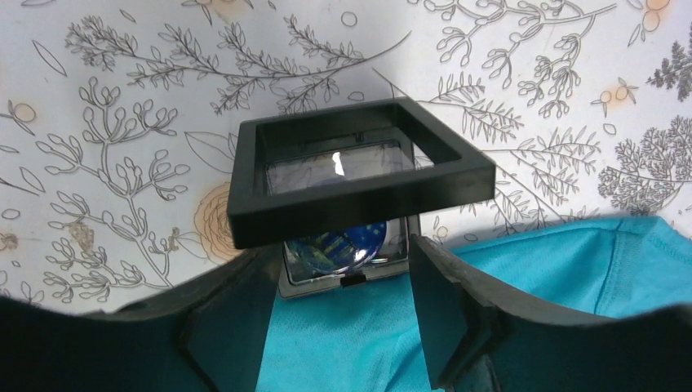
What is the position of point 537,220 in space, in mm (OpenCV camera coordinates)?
(100, 11, 184)

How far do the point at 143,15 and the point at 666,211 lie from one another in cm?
27.6

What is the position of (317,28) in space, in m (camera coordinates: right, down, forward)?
(-0.012, -0.069, 0.140)

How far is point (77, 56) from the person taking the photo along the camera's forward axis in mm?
128

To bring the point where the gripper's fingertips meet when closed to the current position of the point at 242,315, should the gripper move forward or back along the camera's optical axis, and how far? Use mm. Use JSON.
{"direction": "back", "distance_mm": 48}

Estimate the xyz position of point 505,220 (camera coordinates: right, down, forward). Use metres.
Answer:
(0.081, 0.011, 0.180)

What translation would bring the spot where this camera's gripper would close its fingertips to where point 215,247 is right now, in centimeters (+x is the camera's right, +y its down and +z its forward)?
(-5.7, 0.2, 0.8)

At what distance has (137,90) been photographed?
5.30 inches

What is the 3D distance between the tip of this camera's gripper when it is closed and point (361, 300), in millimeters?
33

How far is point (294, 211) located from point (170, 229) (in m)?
0.10

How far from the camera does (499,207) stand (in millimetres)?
177

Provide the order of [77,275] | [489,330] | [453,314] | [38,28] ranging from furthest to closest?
1. [77,275]
2. [38,28]
3. [453,314]
4. [489,330]

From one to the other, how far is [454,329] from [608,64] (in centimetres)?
16.0

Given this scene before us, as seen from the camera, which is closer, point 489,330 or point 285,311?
point 489,330

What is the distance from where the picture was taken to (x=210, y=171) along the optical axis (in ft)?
0.48

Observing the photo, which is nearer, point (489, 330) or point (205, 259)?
point (489, 330)

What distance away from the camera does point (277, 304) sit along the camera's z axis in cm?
16.3

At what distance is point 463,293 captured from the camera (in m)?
0.08

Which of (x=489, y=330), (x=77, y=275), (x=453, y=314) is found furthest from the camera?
(x=77, y=275)

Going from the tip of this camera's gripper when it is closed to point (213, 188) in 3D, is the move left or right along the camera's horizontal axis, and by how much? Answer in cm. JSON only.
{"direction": "left", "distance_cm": 5.5}

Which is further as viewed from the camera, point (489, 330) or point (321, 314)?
point (321, 314)

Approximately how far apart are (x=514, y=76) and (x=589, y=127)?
0.05 metres

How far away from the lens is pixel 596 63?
0.541 feet

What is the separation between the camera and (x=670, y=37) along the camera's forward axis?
0.17m

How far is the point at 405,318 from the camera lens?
0.17 m

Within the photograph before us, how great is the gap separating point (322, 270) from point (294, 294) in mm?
22

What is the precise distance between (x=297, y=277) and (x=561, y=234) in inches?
5.46
